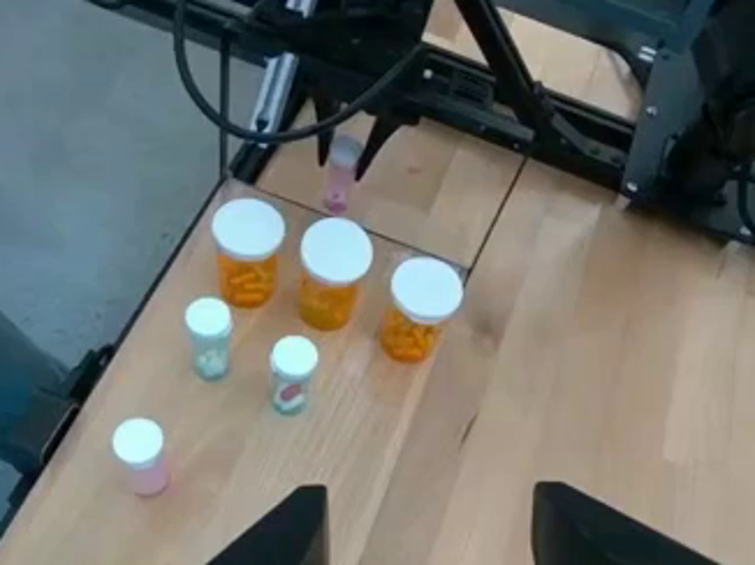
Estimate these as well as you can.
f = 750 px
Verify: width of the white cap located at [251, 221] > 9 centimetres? No
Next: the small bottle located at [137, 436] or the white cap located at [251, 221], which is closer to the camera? The small bottle
